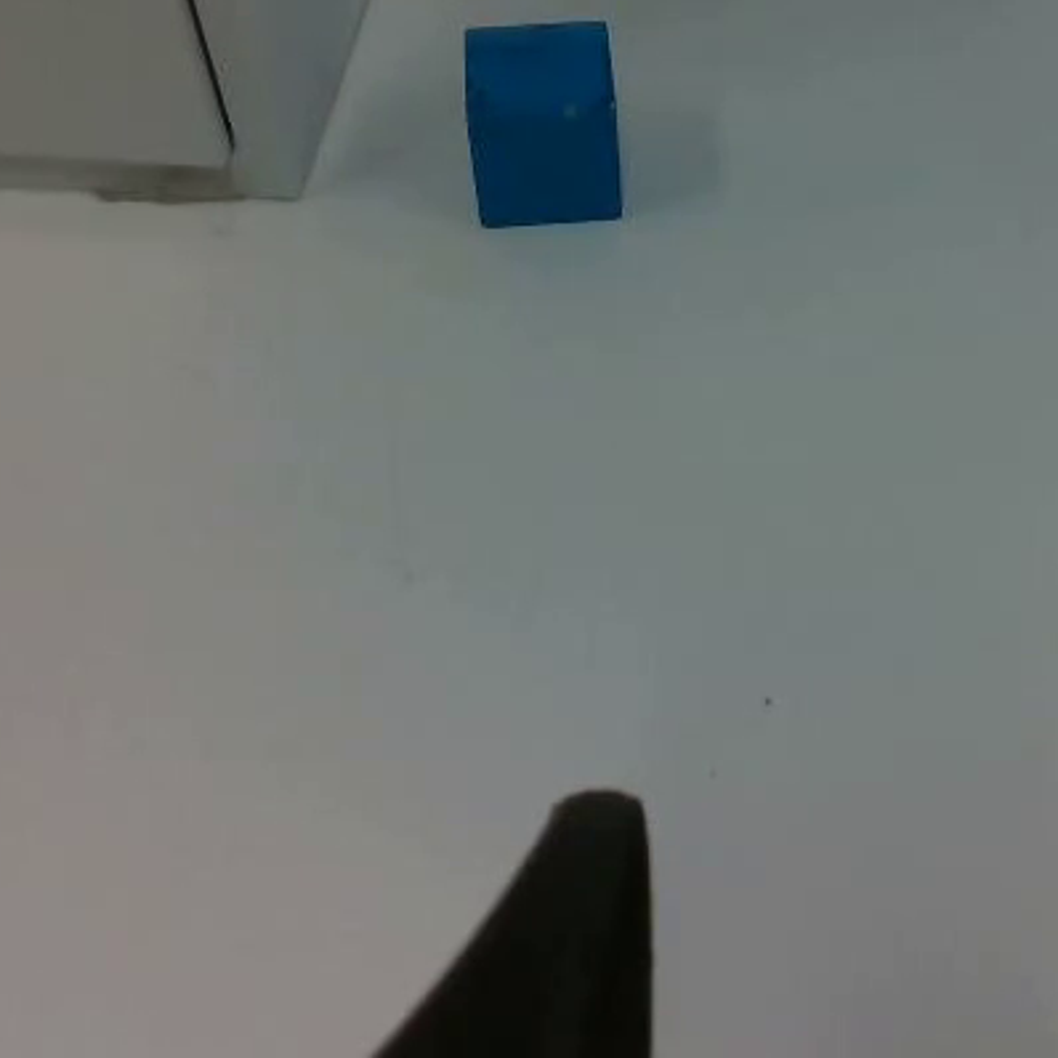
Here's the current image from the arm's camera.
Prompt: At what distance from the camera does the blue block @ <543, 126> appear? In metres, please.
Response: 0.528

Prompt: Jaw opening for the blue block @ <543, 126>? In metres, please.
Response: 0.047

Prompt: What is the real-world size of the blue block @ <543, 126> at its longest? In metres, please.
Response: 0.066

